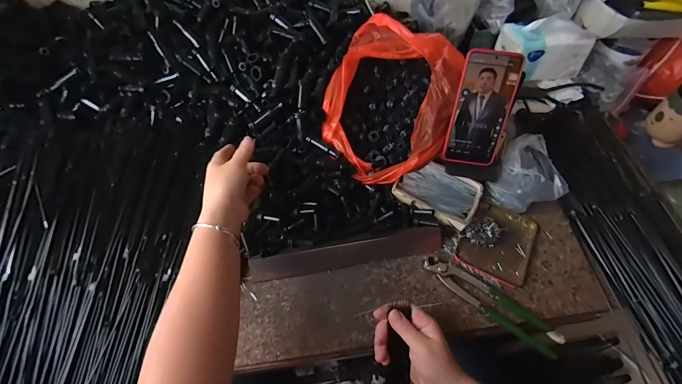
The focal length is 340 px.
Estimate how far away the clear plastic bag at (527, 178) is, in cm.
54.5
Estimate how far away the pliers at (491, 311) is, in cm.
46.9
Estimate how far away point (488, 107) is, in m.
0.486
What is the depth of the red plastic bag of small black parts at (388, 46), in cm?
53.9
